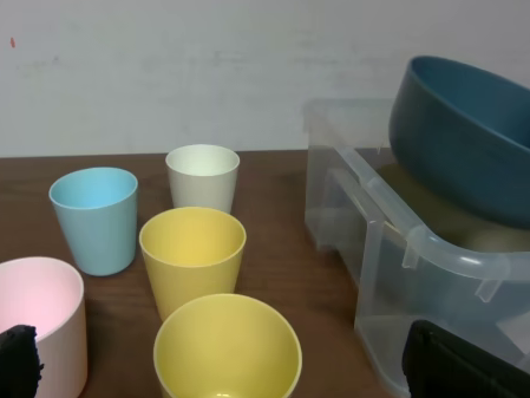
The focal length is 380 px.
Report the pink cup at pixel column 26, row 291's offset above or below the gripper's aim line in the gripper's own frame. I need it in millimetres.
down 93
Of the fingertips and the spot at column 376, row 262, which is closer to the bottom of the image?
the fingertips
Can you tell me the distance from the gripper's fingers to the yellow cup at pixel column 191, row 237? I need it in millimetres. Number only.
223
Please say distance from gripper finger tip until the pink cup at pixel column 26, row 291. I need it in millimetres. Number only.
207
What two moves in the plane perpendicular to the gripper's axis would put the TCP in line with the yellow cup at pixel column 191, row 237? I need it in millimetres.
left 18, down 90
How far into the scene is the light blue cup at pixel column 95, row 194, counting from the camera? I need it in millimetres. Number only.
365
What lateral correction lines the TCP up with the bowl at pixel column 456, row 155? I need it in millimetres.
right 146
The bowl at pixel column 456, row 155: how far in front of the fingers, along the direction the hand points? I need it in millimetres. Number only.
149
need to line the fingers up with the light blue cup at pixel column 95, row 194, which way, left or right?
left
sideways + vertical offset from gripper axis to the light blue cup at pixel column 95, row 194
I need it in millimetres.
left 113, down 77
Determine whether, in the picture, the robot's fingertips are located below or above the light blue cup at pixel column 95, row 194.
below
